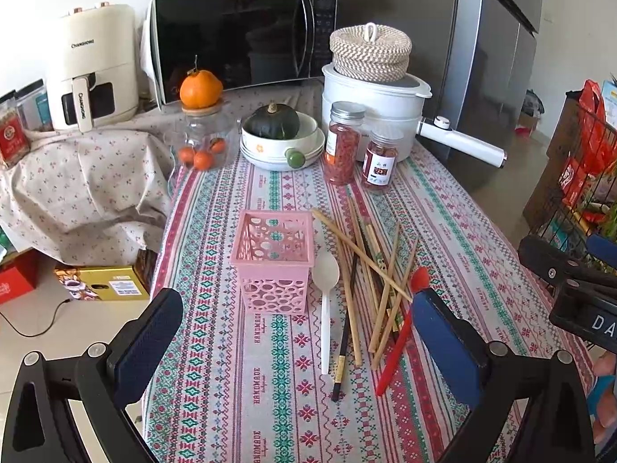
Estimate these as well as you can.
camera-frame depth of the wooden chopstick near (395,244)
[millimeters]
397 mm.

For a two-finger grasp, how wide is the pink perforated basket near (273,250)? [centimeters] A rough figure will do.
8 cm.

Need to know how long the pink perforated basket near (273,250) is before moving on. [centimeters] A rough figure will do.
12 cm.

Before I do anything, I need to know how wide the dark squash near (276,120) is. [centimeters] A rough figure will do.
10 cm.

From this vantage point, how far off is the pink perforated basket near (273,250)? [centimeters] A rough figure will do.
34 cm.

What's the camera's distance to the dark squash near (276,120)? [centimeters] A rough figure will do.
50 cm.

